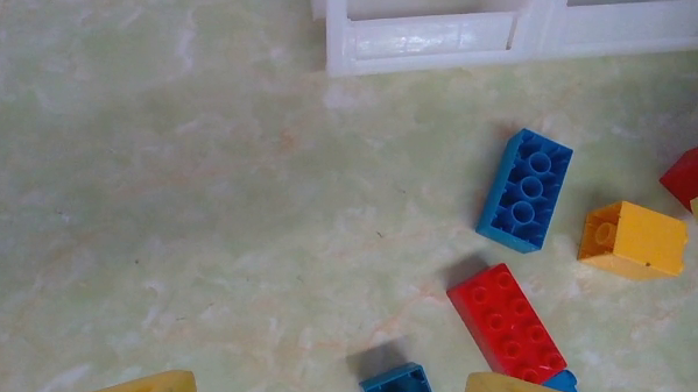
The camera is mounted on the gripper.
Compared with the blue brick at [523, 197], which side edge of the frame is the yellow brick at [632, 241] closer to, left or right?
right
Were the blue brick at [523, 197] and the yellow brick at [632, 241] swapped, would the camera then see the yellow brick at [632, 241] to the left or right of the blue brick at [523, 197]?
left
